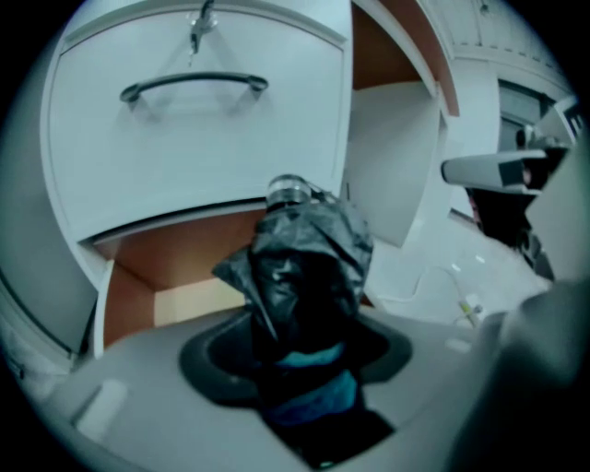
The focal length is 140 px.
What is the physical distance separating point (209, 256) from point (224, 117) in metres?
0.151

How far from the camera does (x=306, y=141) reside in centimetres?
12.4

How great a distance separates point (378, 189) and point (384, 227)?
181mm

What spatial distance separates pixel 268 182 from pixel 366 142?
687 mm

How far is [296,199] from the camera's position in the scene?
113 millimetres

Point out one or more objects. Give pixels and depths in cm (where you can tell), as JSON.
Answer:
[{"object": "drawer", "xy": [176, 267], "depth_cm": 14.7}, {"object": "umbrella", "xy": [304, 267]}]

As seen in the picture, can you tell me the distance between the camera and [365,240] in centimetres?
7.7

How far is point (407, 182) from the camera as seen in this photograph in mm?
463

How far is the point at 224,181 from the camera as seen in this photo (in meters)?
0.105

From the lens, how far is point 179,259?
0.142 m

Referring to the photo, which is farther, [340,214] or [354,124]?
[354,124]

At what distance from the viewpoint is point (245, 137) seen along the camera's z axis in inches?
3.82

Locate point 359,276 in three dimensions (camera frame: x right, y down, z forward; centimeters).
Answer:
(3.4, 2.2, 7.1)

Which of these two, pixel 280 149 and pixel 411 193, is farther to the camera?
pixel 411 193

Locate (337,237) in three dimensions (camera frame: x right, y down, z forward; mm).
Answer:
(22, 1, 74)

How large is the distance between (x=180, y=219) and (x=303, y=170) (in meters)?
0.131

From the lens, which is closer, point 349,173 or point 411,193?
point 411,193

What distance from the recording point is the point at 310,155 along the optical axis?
0.436 ft
